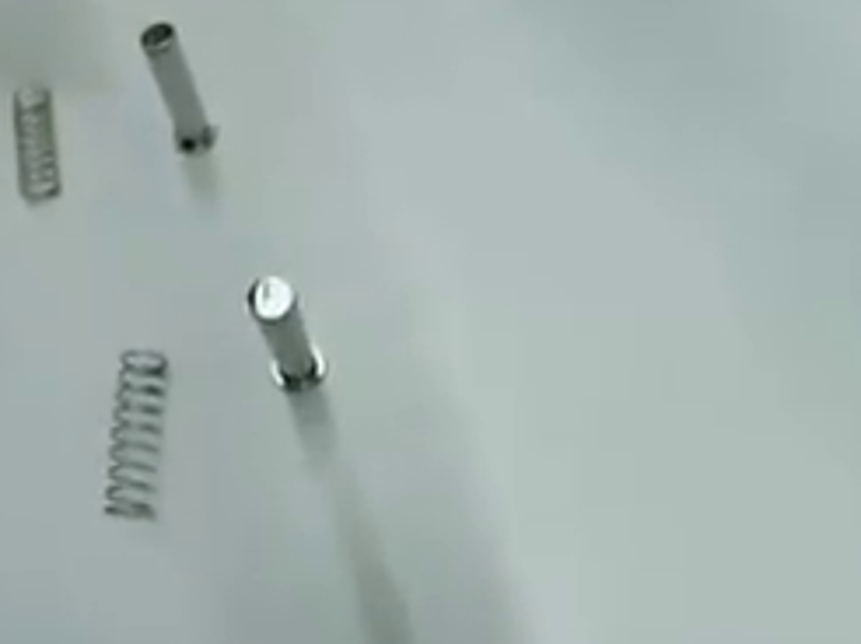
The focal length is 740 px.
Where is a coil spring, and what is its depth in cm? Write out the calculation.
Location: (141, 376)
Edge pixels: (128, 515), (144, 351)
Size in the image = √((144 − 128)² + (515 − 351)²) = 165 px
True size ≈ 5.4 cm
Depth = focal length × true size ÷ size in the image = 740 × 5.4 ÷ 165 = 24.2 cm
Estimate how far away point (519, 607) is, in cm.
21.1
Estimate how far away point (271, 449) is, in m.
0.227
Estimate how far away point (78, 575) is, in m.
0.215
